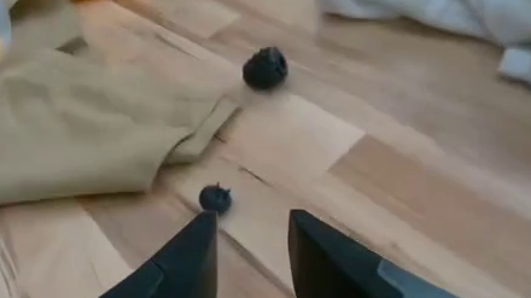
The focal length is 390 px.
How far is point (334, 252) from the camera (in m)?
0.077
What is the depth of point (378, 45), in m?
0.246
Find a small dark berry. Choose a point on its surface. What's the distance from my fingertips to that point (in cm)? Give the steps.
Where the fingertips would meet: at (259, 226), depth ≈ 10.9 cm
Small dark berry: at (266, 69), depth ≈ 23.0 cm
Forward = object depth - fingertip depth = 23.0 - 10.9 = 12.1 cm
Right of the fingertips ≈ 1.6 cm
Down from the fingertips ≈ -7.1 cm
Straight-line distance = sqrt(forward^2 + right^2 + down^2) = sqrt(12.1^2 + 1.6^2 + (-7.1)^2) = 14.1 cm
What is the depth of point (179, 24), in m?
0.313
